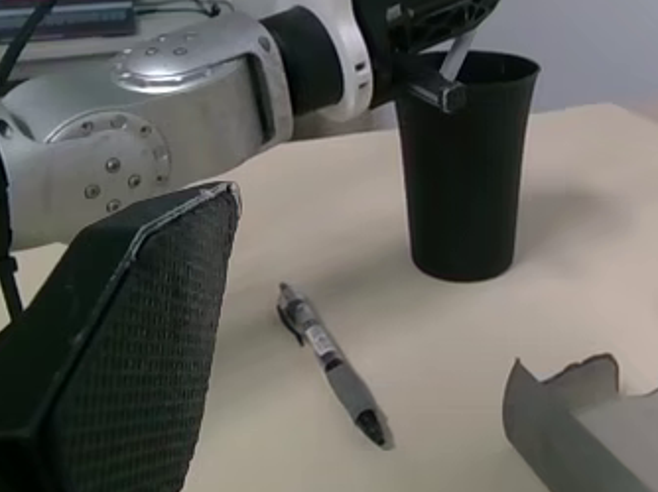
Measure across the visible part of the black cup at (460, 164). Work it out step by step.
Physical size ≈ 6.6 cm
Edge pixels: (403, 157), (520, 173)
Size in pixels = √((520 - 403)² + (173 - 157)²) = 118 px
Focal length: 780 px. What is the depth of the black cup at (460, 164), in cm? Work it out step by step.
Distance from the camera = focal length × physical size / size in pixels = 780 × 6.6 / 118 = 43.6 cm
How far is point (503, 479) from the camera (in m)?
0.30
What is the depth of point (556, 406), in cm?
28.2
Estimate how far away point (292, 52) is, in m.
0.32
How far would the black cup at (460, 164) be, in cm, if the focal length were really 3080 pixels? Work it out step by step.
Distance from the camera = focal length × physical size / size in pixels = 3080 × 6.6 / 118 = 172.3 cm
